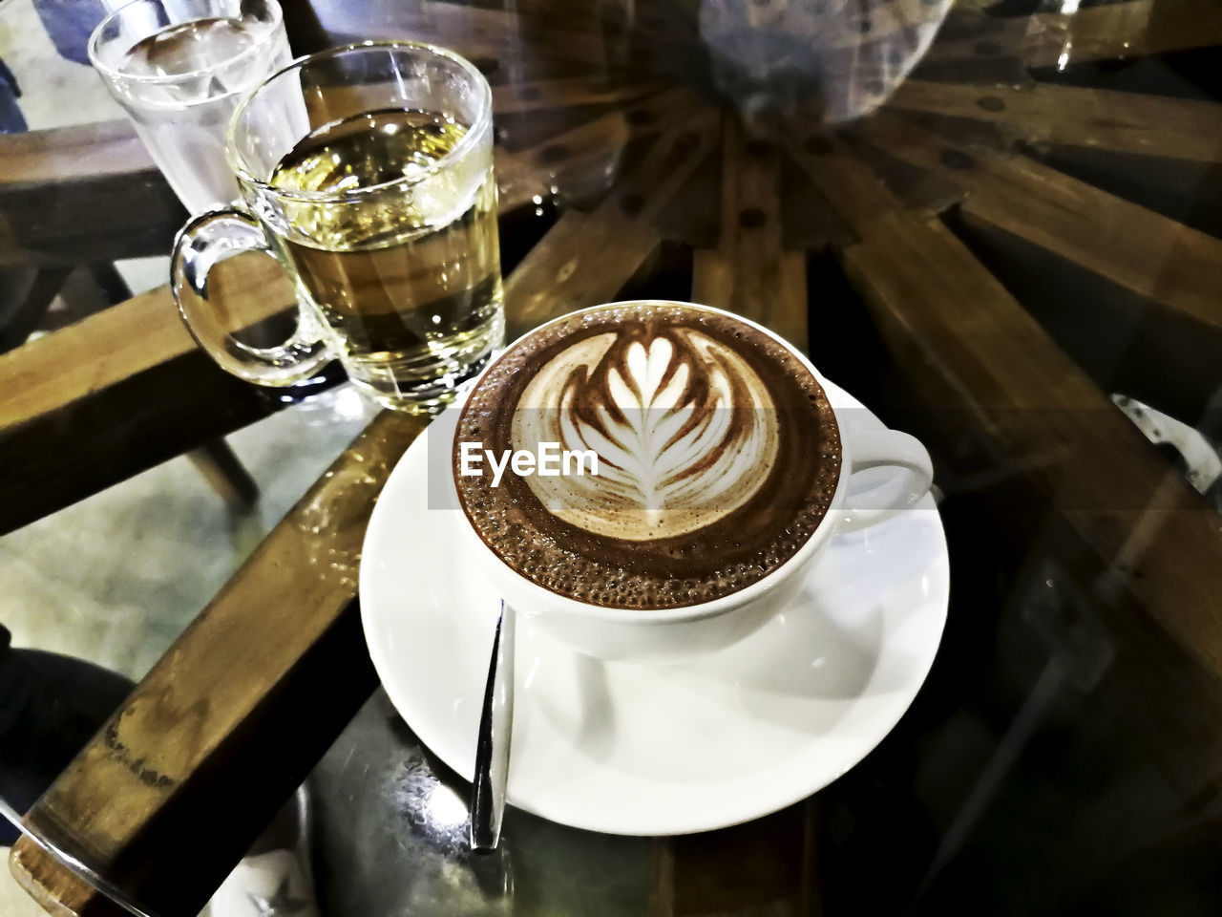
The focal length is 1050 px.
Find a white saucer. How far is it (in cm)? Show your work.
Pixel: (659, 711)
Edge pixels: (375, 667), (923, 681)
Apparent size = √((923 - 375)² + (681 - 667)²) = 548 px
True size ≈ 14.2 cm
Depth = focal length · true size / apparent size = 1050 · 14.2 / 548 = 27.2 cm
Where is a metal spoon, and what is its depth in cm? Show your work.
Pixel: (493, 741)
Edge pixels: (483, 851), (502, 599)
Apparent size = √((502 - 483)² + (851 - 599)²) = 253 px
True size ≈ 6.2 cm
Depth = focal length · true size / apparent size = 1050 · 6.2 / 253 = 25.7 cm
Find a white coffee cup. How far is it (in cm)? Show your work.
Pixel: (736, 604)
Edge pixels: (541, 627), (926, 461)
Apparent size = √((926 - 541)² + (627 - 461)²) = 419 px
True size ≈ 10.2 cm
Depth = focal length · true size / apparent size = 1050 · 10.2 / 419 = 25.6 cm
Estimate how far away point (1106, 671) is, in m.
0.30
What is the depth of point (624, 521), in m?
0.26
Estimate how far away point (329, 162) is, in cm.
35.9
